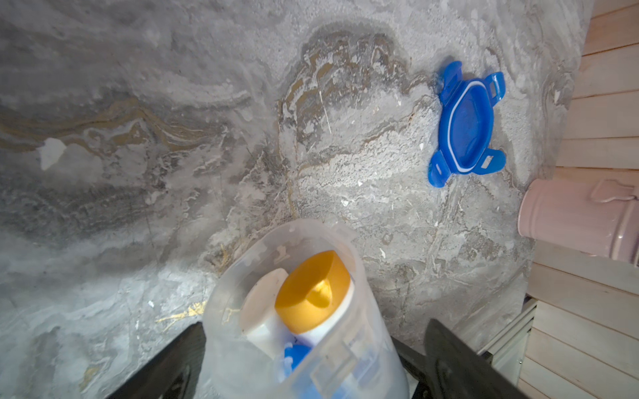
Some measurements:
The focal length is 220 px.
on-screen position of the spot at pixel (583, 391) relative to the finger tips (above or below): below
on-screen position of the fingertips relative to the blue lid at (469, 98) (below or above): below
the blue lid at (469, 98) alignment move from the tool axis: right by 153 mm, then up by 76 mm
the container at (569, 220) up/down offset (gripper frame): down by 64 mm
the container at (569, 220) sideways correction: right by 339 mm
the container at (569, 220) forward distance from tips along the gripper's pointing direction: 192 mm
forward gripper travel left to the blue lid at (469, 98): 177 mm
